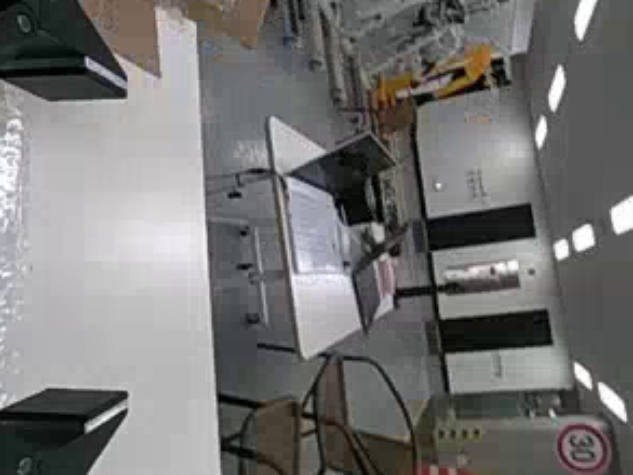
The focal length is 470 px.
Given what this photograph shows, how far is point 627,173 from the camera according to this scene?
440.4 cm

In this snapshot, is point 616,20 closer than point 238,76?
No

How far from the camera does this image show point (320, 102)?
13.519 feet

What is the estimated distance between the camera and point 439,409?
7.720 metres

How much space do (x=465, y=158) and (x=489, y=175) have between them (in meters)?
0.506

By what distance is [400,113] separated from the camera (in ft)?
14.622

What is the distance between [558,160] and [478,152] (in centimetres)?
138.4

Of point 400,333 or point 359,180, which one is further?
point 400,333

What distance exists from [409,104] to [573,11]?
9.229 feet

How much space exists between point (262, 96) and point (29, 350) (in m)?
2.802

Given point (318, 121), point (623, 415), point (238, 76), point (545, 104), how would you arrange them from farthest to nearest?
point (545, 104) > point (623, 415) > point (318, 121) > point (238, 76)

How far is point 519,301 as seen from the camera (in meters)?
7.800

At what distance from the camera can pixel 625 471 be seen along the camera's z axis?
18.346 feet

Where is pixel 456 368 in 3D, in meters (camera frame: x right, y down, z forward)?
(2.472, 2.299, 8.078)

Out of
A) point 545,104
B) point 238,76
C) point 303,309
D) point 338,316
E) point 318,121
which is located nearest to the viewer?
point 303,309

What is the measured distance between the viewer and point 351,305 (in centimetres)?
152.0

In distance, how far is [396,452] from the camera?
2029 millimetres

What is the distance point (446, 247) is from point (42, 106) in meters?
8.150

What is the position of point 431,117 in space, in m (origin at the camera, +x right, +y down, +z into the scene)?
(2.039, -2.125, 8.232)

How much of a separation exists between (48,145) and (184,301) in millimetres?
212

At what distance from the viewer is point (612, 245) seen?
16.814 feet

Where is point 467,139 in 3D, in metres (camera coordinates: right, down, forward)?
(2.644, -1.714, 8.055)
